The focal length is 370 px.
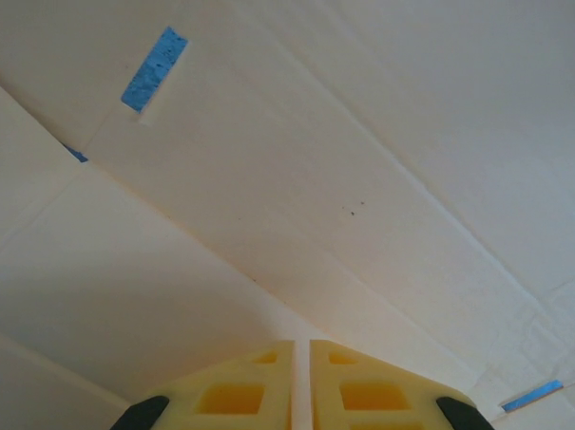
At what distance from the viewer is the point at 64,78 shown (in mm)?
83

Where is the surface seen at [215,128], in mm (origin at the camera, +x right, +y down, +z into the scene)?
(-18, -21, 91)

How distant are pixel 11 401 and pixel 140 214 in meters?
0.04

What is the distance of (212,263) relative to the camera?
97 mm

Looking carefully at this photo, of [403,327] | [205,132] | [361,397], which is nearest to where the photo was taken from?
[361,397]

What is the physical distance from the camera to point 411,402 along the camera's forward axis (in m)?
0.06

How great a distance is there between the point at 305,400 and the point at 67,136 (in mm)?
92

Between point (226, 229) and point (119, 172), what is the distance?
0.03m

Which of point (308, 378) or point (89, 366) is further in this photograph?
point (308, 378)

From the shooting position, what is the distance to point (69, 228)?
0.08 m

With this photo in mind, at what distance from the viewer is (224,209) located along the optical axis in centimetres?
9.5

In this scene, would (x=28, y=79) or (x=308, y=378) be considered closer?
(x=28, y=79)

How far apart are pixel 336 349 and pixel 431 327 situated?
56 mm

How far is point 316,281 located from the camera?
10.8 cm

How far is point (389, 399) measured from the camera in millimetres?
69

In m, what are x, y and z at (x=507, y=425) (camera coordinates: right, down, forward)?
(0.084, 0.080, 0.137)

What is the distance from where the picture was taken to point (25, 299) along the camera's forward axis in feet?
0.26
